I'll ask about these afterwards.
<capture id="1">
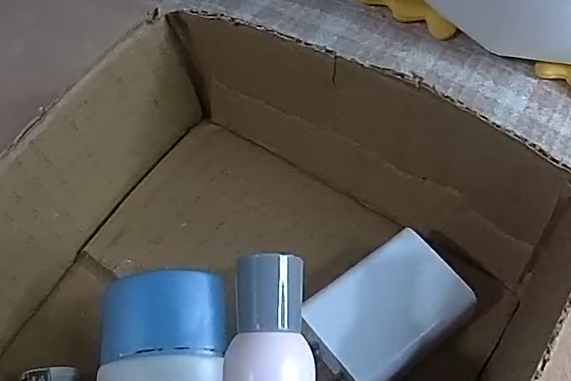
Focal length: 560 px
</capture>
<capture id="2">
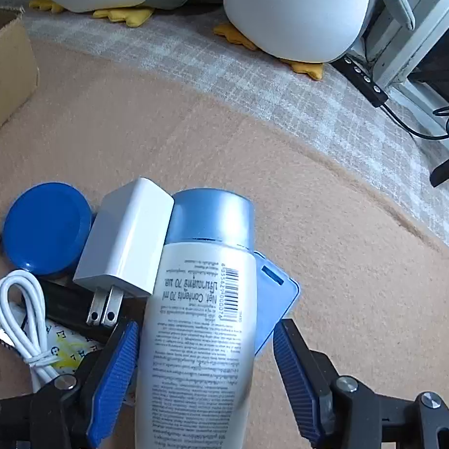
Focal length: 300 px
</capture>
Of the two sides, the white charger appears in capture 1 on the right.
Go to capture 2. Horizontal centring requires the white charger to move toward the right.
